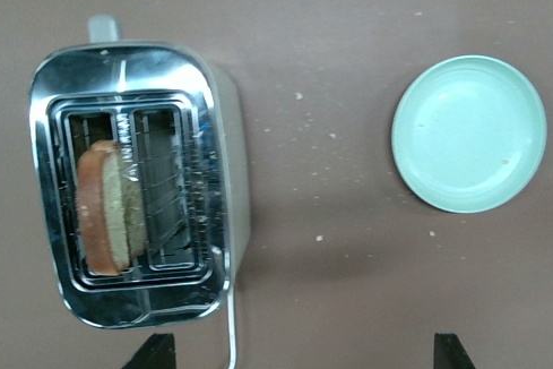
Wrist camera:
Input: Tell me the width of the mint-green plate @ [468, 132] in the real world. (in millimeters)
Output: 201 millimeters
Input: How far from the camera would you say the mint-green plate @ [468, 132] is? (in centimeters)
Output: 56.8 centimeters
